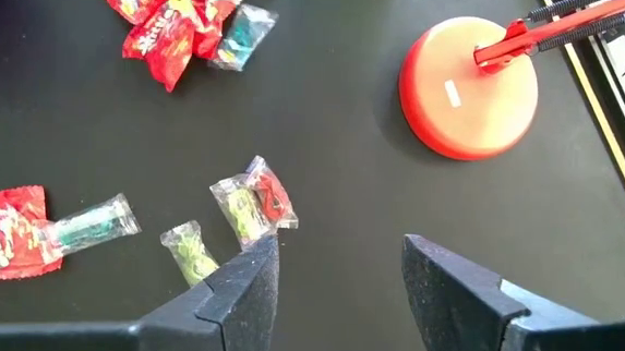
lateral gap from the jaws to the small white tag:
Right 125 mm
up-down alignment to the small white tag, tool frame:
Up 30 mm
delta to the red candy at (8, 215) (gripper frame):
Left 260 mm, down 65 mm and forward 164 mm
